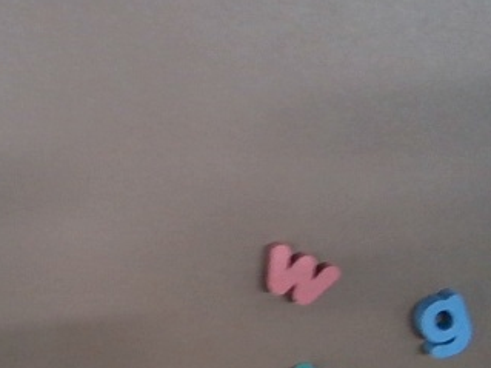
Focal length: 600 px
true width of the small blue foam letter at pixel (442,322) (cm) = 2.7
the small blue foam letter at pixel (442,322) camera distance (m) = 0.311
